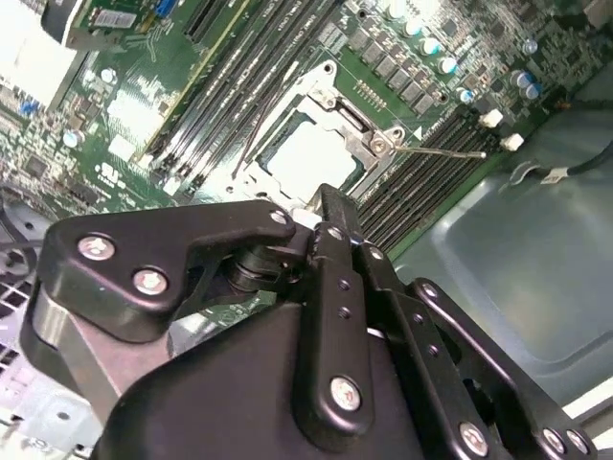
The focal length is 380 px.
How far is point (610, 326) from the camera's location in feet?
0.434

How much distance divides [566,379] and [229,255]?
125 millimetres

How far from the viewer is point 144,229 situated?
0.080m

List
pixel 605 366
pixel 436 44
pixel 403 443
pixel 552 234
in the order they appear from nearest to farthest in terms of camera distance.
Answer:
pixel 403 443, pixel 605 366, pixel 552 234, pixel 436 44

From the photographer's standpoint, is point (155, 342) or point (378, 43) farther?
point (378, 43)

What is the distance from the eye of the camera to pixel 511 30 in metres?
0.210

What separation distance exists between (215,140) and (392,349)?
0.182 meters

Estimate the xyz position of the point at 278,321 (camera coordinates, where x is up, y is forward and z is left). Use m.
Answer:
(-0.020, 0.080, 0.006)

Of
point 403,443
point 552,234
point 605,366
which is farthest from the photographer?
point 552,234

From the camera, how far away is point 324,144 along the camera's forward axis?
0.229 meters

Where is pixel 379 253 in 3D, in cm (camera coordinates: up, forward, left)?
(-0.9, 13.2, -2.6)

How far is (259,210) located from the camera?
113 millimetres

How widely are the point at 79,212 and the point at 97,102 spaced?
3.03 inches

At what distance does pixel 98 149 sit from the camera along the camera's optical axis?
236mm

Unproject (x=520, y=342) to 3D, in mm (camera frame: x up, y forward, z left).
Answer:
(-49, 161, -93)

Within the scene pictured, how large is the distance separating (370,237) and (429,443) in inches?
7.86

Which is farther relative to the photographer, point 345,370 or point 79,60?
point 79,60

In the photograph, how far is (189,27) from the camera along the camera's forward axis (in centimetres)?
20.2

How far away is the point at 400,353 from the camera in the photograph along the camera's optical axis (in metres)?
0.085

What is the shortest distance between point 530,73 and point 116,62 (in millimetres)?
240

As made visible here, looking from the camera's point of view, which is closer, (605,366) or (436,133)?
(605,366)

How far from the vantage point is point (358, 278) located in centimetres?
10.0

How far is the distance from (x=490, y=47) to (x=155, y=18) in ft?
0.613
